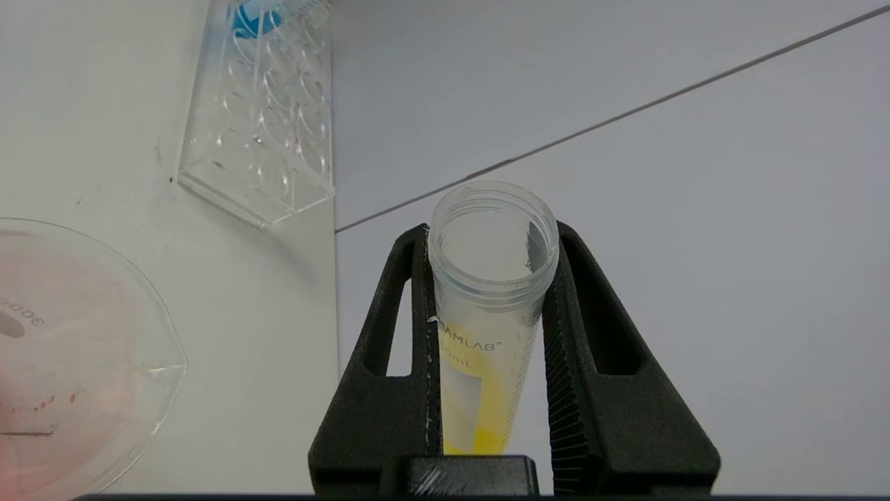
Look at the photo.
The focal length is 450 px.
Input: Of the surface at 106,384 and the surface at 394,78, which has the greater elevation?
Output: surface at 394,78
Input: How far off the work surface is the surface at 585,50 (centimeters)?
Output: 29.5
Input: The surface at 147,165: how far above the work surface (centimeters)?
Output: 0.0
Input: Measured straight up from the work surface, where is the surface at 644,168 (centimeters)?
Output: 30.1
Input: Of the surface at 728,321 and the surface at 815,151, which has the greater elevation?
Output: surface at 815,151
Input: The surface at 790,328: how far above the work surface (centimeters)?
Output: 34.0
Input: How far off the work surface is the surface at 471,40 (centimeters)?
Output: 19.1
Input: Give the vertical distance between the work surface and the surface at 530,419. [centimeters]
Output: 16.7
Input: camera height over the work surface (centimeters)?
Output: 25.0
